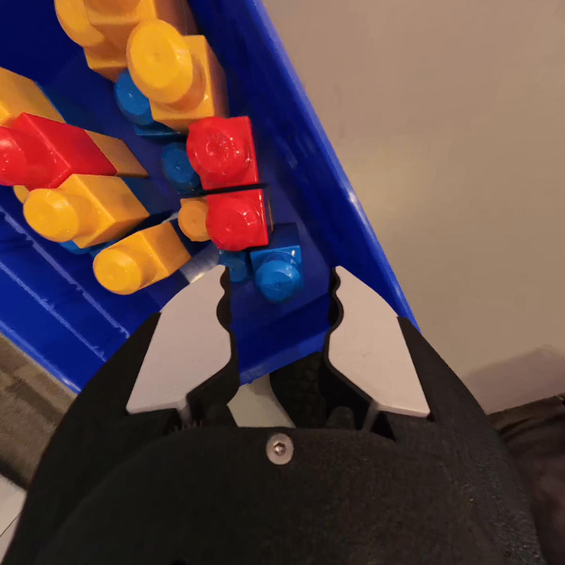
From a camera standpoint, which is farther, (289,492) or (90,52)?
(90,52)

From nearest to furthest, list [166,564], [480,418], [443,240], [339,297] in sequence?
1. [166,564]
2. [480,418]
3. [339,297]
4. [443,240]

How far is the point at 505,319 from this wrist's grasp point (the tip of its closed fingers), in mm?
248

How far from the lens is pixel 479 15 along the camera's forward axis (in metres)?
0.16

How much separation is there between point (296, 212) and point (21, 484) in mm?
2794

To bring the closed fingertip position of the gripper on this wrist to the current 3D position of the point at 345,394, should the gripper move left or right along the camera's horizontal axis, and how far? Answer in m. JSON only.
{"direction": "right", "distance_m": 0.019}

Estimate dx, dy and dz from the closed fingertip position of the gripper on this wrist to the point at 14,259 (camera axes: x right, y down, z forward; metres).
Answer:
(-0.180, -0.007, 0.016)

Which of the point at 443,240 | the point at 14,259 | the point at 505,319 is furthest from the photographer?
the point at 505,319

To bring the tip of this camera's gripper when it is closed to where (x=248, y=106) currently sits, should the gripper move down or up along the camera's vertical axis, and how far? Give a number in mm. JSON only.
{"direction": "up", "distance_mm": 122}

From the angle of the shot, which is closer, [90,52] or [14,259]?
[90,52]

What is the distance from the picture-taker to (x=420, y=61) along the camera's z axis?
0.17 meters

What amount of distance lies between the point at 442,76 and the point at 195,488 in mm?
258

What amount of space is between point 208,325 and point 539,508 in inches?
16.79

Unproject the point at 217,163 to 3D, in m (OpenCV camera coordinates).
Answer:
(-0.030, -0.055, 0.109)

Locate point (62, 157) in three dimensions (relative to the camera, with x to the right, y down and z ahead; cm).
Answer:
(-11.8, -6.7, 12.8)

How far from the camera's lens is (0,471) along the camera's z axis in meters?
1.62

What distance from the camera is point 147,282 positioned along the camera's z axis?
0.470 feet

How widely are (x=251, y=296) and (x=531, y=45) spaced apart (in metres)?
0.28

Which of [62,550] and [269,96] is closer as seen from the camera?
[62,550]

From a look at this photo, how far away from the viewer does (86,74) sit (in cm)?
17.4

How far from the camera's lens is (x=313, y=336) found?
19.9cm

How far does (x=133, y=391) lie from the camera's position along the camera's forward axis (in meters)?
0.06

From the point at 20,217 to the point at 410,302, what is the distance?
13.05 inches

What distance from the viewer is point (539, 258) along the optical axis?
0.702ft

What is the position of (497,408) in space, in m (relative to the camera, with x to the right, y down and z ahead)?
(0.255, 0.150, 0.281)

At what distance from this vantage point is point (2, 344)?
1.21 metres

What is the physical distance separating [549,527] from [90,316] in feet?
1.62
